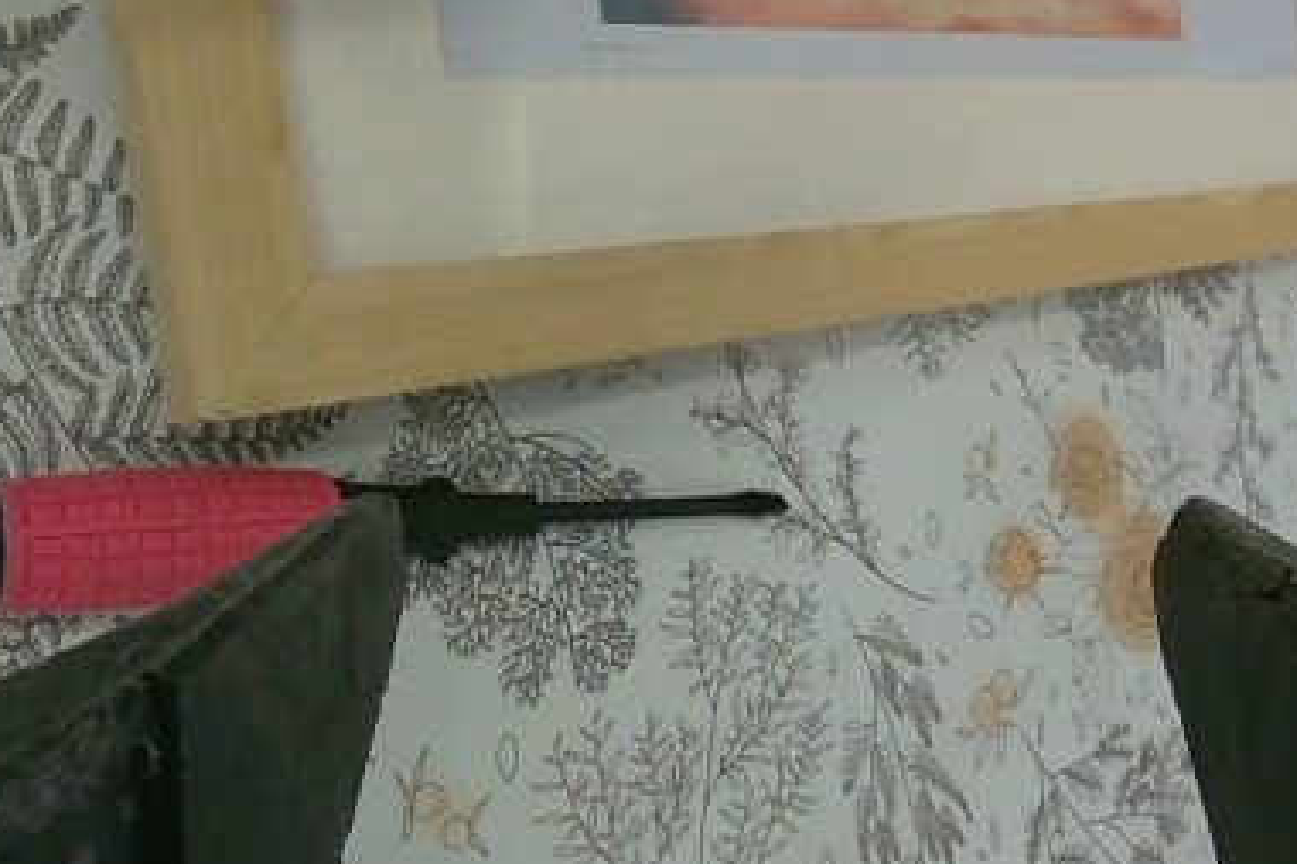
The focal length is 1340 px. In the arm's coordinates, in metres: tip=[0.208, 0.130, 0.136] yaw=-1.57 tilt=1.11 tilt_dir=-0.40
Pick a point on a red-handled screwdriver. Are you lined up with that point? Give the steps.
Red-handled screwdriver: pixel (83, 541)
Spot straight below the gripper: (360, 519)
Offset right in the image ≈ -0.050 m
Offset up in the image ≈ -0.002 m
Image right, in the arm's axes = (cos(yaw), sin(yaw)) = (cos(-1.57), sin(-1.57)) = (0.001, -1.000)
Image up, in the arm's axes = (-sin(yaw), cos(yaw)) = (1.000, 0.001)
Move = offset right × image right + offset up × image up = -0.050 × (0.001, -1.000) + (-0.002) × (1.000, 0.001) = (-0.002, 0.050) m
New position = tip + move = (0.208, 0.130) + (-0.002, 0.050) = (0.206, 0.180) m
Length of the move = √((-0.002)² + 0.050²) = 0.050 m
Lined up (within 0.02 m)? 0.050 ≥ 0.02, so no
